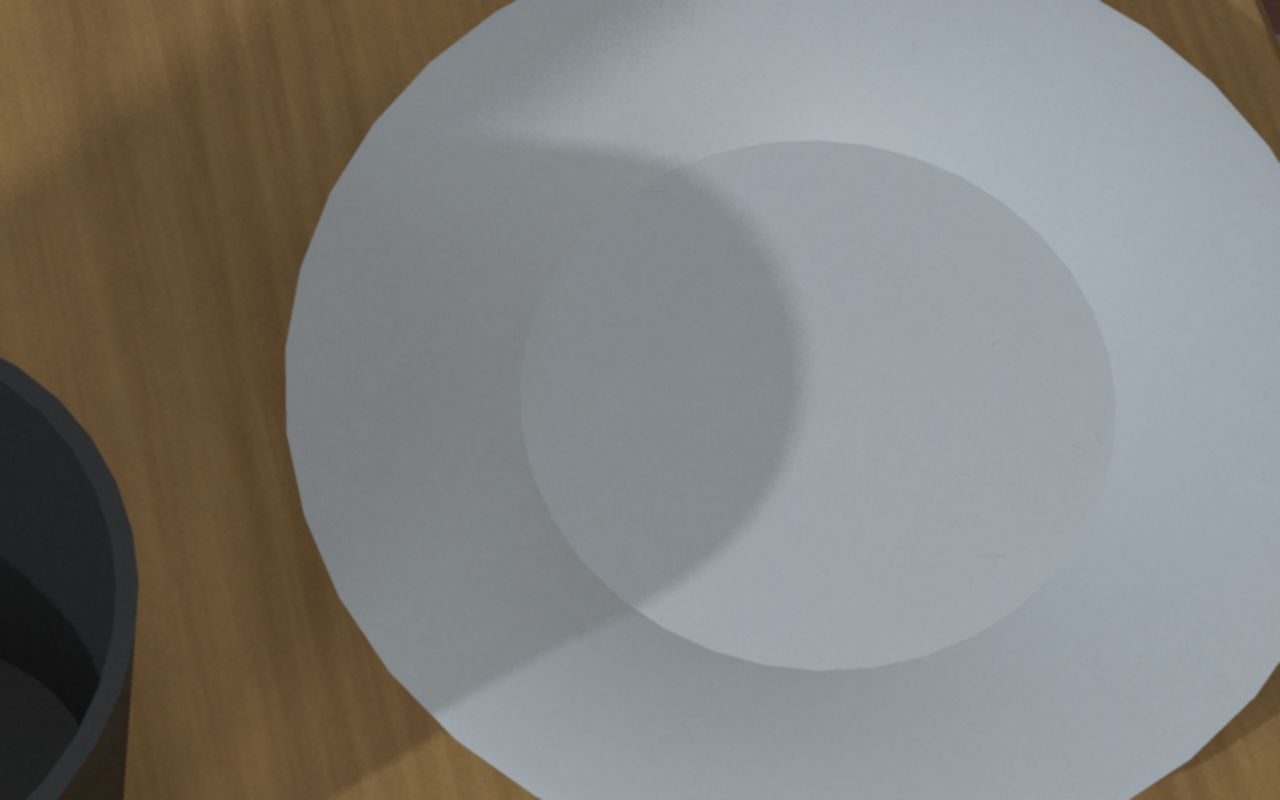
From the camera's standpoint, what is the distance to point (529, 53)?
0.543 meters

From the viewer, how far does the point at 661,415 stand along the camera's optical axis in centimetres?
52.2

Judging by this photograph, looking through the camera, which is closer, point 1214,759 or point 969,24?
point 1214,759

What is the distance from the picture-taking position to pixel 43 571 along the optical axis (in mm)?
469

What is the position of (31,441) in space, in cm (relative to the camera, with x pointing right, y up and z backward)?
(-8.5, -0.6, -44.1)

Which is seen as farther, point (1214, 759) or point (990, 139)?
point (990, 139)

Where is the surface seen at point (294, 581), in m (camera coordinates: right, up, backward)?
(-0.056, -0.029, -0.512)

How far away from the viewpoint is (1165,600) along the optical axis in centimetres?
50.0

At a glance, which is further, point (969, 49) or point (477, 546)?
point (969, 49)

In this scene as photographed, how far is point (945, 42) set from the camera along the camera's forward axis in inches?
21.57

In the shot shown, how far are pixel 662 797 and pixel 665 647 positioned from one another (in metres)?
0.029

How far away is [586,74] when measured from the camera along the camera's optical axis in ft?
1.784

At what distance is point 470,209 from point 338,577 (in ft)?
0.237

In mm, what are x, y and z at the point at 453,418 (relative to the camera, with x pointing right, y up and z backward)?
(-30, -3, -516)

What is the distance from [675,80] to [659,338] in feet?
0.157

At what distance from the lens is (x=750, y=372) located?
0.526 metres

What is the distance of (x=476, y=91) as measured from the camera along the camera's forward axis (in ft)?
1.771

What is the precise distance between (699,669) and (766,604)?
1.6 centimetres

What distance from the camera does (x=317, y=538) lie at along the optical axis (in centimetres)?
49.9

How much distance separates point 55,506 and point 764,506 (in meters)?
0.123

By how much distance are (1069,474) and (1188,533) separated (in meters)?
0.023
